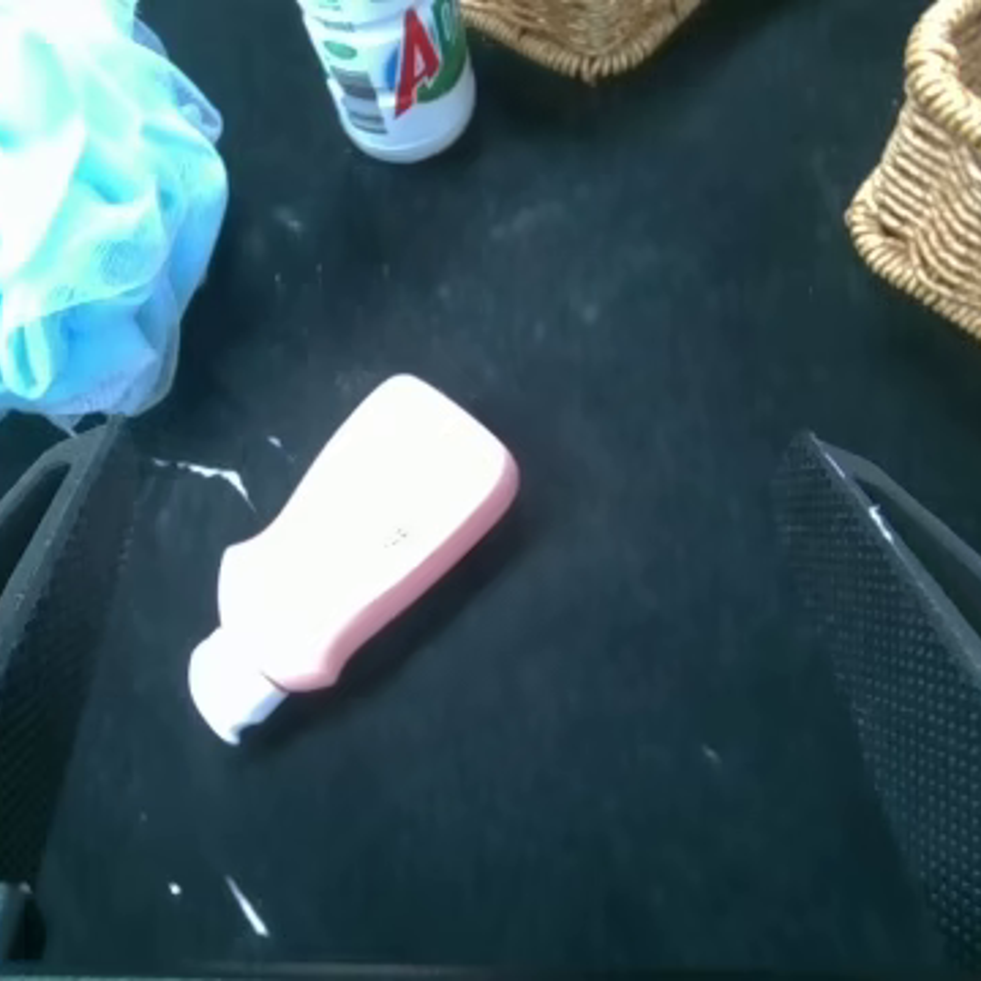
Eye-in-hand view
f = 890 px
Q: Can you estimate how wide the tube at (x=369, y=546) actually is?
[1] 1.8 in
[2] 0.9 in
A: 1
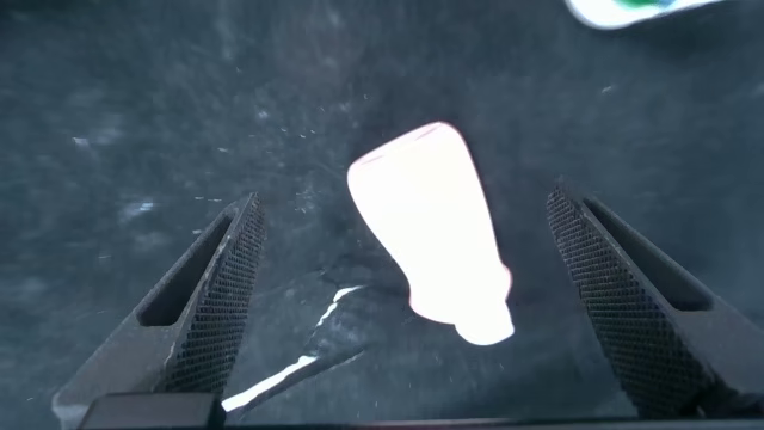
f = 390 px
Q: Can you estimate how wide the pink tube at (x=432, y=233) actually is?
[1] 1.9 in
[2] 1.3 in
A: 1
